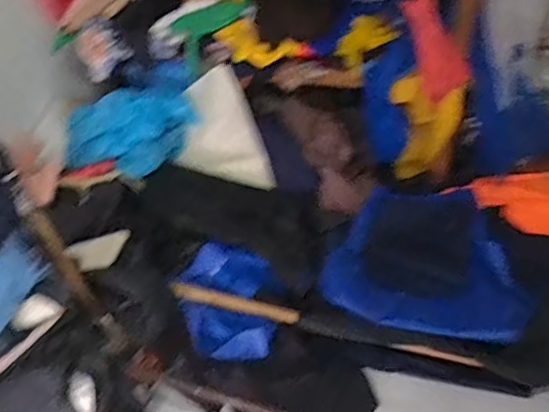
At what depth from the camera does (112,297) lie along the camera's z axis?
4.969 feet

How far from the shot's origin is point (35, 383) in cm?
140.9

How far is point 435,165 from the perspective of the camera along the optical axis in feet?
7.030

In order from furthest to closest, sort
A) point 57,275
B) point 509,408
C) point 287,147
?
point 287,147, point 509,408, point 57,275

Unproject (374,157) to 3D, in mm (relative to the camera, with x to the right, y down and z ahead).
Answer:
(368, -179, 2139)

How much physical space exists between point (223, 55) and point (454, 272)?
993 mm

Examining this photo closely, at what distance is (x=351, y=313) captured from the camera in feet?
5.333

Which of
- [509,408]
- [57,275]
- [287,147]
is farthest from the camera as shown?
[287,147]

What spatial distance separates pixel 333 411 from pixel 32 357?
2.636ft

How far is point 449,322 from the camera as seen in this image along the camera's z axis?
5.023 feet

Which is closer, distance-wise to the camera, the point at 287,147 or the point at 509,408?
the point at 509,408

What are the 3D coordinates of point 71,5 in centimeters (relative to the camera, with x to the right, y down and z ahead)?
(-79.2, -78.3, 224.3)

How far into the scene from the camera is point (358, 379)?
161.8 centimetres

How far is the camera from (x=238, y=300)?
1.625 meters

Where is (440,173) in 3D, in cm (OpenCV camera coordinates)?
(62.0, -12.2, 217.3)

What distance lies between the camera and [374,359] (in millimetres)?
1596

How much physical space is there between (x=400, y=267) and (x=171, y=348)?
2.223 ft

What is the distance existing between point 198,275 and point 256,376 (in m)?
0.326

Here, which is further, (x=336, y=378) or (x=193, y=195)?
(x=193, y=195)

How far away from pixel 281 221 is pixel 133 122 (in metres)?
0.591

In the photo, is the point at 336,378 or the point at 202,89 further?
the point at 202,89

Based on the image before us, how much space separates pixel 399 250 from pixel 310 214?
36.8 cm

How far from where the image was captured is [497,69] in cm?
184.5
